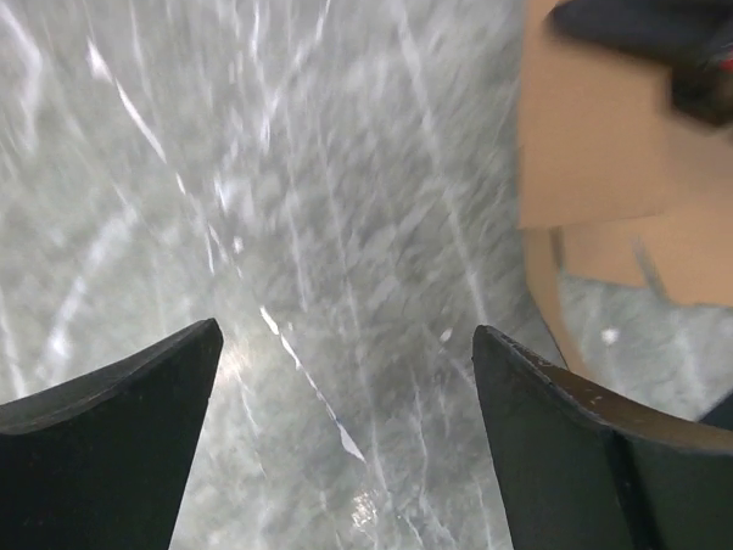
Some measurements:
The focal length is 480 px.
the spot at pixel (302, 128) z distance from camera: 12.5 inches
camera-to-spot at pixel (673, 51) distance: 6.7 inches
the spot at pixel (234, 241) camera depth: 11.8 inches
the spot at pixel (473, 494) z-depth: 11.0 inches
the spot at pixel (39, 338) depth value: 11.1 inches
depth at the spot at pixel (652, 394): 11.7 inches
